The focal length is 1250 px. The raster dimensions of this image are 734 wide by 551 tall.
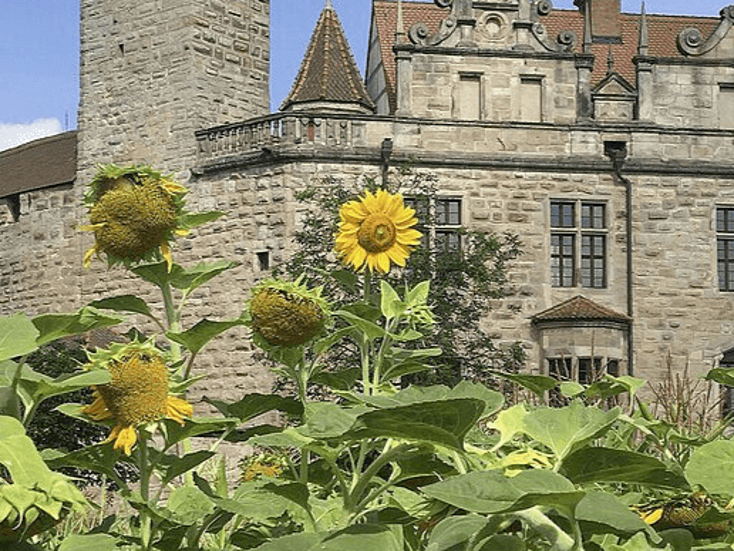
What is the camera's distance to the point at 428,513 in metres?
1.55

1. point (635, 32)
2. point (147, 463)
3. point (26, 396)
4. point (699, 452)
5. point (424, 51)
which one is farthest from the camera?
point (635, 32)

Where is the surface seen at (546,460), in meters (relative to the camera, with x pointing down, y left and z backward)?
(0.21, -0.20, -1.43)

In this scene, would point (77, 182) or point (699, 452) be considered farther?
point (77, 182)

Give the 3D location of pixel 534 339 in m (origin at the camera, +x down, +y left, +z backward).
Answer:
(1.06, -2.77, -20.94)

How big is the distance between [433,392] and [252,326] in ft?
4.46

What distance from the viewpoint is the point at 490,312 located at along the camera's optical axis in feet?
68.5

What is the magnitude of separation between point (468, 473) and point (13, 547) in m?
0.50

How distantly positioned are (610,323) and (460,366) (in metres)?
2.80

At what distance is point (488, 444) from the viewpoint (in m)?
1.70

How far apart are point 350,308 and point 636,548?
132cm

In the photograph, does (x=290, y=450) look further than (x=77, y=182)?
No

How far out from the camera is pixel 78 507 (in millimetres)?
1262

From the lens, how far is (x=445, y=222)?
21.1 meters

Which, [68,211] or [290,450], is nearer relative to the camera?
[290,450]

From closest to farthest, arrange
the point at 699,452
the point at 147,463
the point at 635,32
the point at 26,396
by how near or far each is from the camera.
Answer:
the point at 26,396 < the point at 699,452 < the point at 147,463 < the point at 635,32

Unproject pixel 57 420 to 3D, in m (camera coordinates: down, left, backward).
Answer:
(1.48, 3.15, -12.74)

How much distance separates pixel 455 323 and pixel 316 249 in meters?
2.51

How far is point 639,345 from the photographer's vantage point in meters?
21.0

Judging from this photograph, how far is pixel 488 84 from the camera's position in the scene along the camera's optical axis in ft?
70.1

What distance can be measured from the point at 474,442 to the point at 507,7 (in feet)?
67.5

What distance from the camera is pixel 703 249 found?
2155cm

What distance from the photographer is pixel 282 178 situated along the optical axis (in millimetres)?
20657
